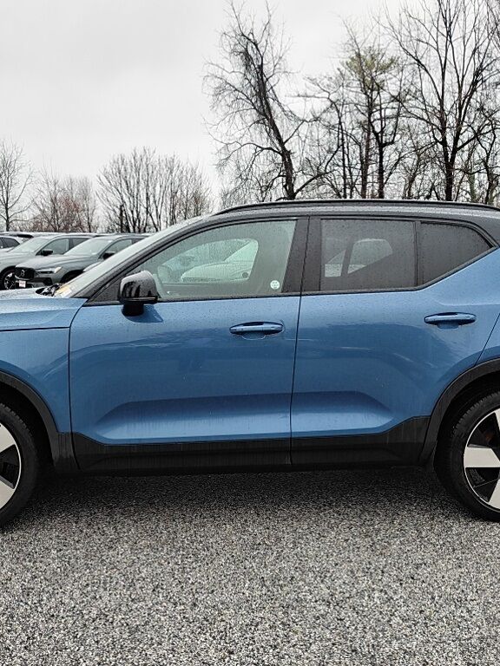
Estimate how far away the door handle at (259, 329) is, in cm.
301.7
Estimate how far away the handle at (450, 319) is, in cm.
307.0
